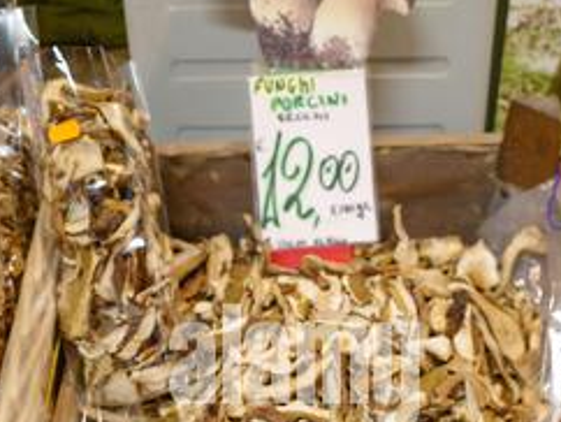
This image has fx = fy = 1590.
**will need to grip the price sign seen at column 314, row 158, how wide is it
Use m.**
around 0.082 m

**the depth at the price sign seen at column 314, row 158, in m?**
around 1.133 m

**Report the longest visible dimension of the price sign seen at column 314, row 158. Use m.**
around 0.125 m

